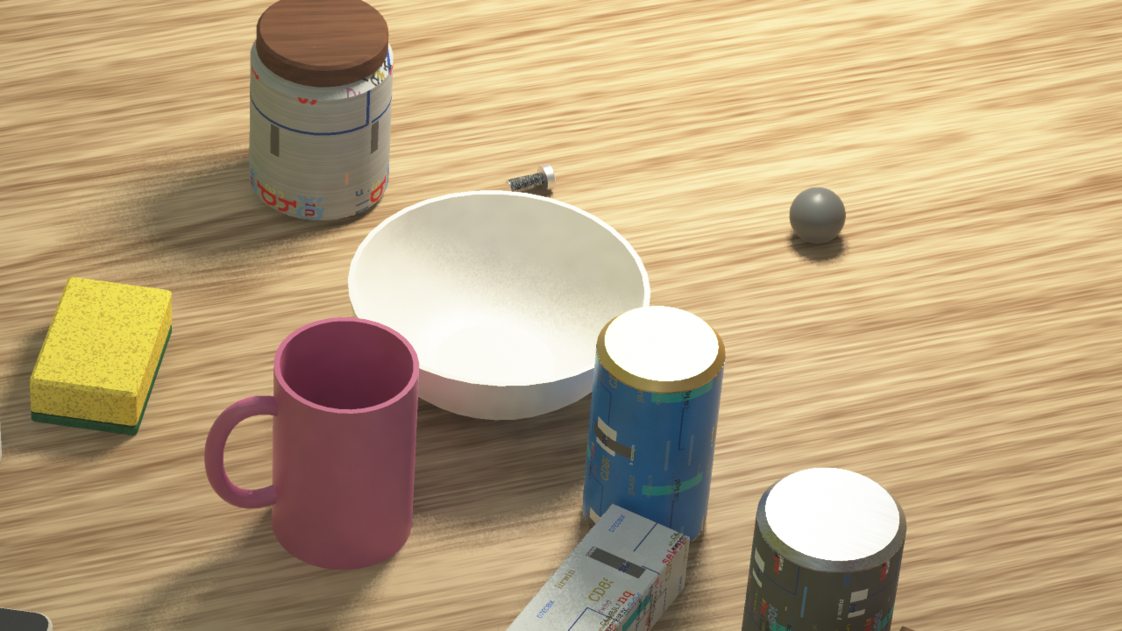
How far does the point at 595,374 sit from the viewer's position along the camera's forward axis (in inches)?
77.53

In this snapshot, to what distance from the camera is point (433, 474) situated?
2.06 m

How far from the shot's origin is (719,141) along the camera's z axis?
2.29 m

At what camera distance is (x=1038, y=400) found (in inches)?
83.92

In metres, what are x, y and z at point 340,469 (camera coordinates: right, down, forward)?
(-0.112, 0.078, 1.952)

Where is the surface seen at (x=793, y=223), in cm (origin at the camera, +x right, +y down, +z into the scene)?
(13.4, -5.3, 221.2)

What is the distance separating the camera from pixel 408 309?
2.14 meters

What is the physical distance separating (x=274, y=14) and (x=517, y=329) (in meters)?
0.23

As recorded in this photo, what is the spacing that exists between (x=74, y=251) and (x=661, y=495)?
0.40 m

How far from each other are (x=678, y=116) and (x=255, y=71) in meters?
0.28

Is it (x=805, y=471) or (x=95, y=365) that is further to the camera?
(x=95, y=365)

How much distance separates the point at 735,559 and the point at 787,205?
30.1 centimetres

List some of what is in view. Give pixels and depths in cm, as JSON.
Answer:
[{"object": "mug", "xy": [334, 443], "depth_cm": 194.1}, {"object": "ball", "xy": [817, 215], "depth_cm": 220.2}]

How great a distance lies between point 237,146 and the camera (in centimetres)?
226.1

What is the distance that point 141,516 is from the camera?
2.02m

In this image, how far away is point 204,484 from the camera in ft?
6.70

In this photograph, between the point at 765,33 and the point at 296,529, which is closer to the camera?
the point at 296,529

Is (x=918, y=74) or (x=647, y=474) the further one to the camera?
(x=918, y=74)
